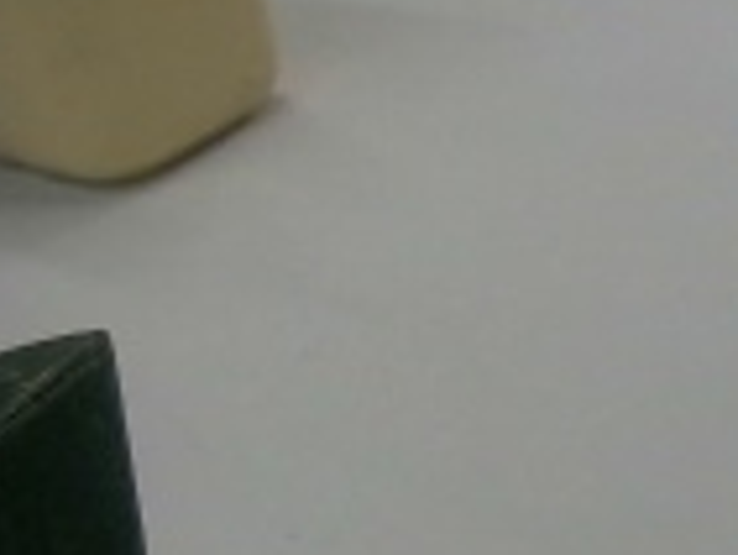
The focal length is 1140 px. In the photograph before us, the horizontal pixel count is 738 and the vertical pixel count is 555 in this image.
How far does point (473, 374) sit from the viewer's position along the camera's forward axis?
24.6 centimetres

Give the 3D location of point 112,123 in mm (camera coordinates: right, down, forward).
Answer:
(-70, -43, 348)

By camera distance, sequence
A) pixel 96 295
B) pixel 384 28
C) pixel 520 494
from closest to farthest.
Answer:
pixel 520 494 < pixel 96 295 < pixel 384 28

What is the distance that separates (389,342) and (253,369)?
31 millimetres

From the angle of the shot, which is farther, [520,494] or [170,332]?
[170,332]

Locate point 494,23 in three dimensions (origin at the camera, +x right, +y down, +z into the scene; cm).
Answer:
(4.8, -9.3, 42.9)

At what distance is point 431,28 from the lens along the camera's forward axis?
1.430ft

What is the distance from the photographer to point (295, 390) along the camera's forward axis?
255 mm

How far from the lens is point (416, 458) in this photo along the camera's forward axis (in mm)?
226

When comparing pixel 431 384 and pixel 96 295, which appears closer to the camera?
pixel 431 384

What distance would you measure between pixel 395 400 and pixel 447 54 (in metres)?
0.20

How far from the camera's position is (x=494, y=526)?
20.5 cm

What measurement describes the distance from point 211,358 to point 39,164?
0.12 metres

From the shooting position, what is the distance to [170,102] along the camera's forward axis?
14.07 inches

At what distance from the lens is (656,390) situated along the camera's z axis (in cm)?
22.7

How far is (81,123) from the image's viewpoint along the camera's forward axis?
0.35 metres

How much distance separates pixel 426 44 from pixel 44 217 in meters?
0.15

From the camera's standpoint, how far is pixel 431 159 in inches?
13.44

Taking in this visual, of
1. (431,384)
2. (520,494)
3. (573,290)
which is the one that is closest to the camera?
(520,494)

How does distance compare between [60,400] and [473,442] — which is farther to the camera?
[473,442]

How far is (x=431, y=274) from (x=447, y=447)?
0.07 meters

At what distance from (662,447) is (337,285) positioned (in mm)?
104

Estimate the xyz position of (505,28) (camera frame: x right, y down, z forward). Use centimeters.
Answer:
(5.1, -9.0, 42.3)
